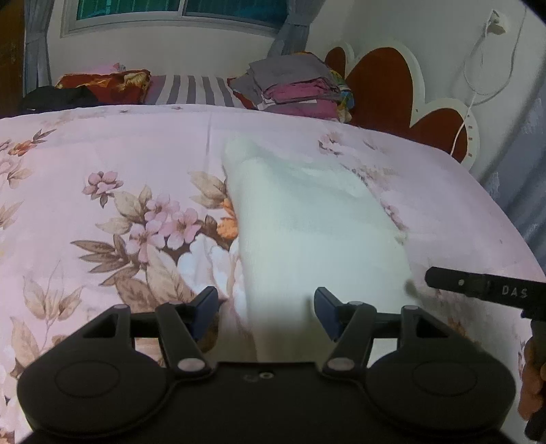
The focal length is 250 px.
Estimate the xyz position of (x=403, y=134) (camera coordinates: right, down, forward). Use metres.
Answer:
(0.684, -0.483, 1.074)

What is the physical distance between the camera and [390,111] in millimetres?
1121

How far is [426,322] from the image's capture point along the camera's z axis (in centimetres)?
7.9

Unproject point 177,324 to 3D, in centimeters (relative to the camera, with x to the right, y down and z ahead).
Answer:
(-3.2, 3.4, 8.2)

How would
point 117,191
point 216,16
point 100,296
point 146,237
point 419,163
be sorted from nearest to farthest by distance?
point 100,296, point 146,237, point 117,191, point 419,163, point 216,16

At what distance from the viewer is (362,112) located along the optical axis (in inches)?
51.62

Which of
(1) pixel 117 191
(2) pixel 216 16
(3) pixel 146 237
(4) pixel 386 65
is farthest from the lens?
(2) pixel 216 16

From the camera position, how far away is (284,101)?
1.176m

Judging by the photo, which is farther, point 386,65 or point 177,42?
point 177,42

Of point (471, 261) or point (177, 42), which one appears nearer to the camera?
point (471, 261)

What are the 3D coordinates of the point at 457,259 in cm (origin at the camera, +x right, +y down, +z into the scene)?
(31.4, 4.7, 33.1)

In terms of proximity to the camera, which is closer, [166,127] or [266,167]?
[266,167]

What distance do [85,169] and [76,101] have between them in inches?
33.44

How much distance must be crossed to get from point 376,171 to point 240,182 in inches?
12.24

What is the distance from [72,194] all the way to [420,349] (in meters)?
0.323

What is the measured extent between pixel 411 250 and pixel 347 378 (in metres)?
0.317

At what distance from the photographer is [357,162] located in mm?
444

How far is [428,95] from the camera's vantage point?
916 millimetres

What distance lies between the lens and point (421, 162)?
1.865ft

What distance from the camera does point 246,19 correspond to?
131.6 centimetres

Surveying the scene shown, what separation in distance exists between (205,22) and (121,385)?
193.4 cm

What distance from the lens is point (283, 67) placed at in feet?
4.225

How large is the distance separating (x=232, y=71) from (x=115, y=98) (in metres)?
1.020
